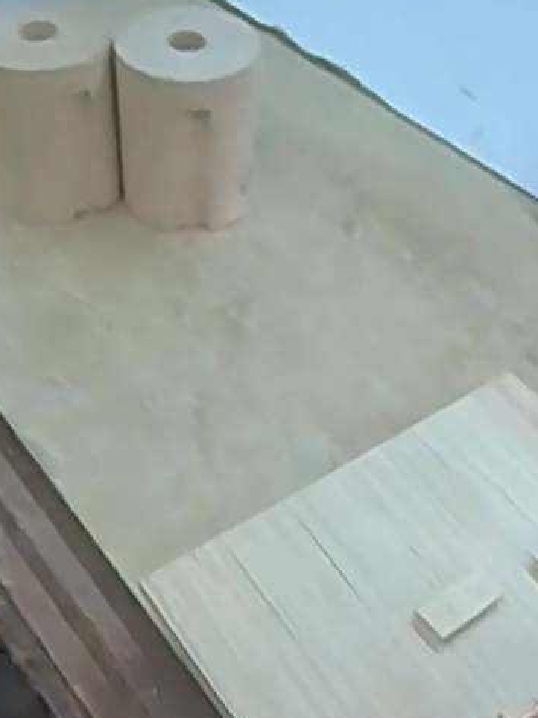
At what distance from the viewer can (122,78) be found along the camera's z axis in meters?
0.504

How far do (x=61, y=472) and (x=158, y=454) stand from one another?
0.046 m

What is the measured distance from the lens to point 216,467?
0.445 metres

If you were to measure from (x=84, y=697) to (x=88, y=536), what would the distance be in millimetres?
69

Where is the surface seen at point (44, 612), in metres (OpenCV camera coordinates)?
(-0.101, 0.113, 0.411)

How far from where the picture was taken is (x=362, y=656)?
35.2cm

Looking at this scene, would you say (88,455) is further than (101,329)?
No

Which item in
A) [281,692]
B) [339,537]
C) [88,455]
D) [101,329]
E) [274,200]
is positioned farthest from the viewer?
[274,200]

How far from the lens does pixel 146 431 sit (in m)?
0.455

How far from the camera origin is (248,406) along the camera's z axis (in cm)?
47.1

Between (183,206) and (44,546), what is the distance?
0.220m

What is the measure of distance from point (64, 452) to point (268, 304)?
0.467 ft

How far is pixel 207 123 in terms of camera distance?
50.6 cm

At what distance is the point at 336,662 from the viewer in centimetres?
35.1

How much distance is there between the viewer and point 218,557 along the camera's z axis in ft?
1.250

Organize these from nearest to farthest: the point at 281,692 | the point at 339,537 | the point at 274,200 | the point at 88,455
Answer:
1. the point at 281,692
2. the point at 339,537
3. the point at 88,455
4. the point at 274,200

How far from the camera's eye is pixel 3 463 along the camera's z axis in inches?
17.87

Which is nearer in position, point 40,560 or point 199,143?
point 40,560

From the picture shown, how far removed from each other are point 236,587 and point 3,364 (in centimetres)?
18.7

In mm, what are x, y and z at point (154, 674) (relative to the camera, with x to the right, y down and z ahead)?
(-48, 131, 381)

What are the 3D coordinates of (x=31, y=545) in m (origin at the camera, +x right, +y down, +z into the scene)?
(-0.108, 0.085, 0.420)

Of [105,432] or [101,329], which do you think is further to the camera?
[101,329]

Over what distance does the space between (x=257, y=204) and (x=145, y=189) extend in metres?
0.066
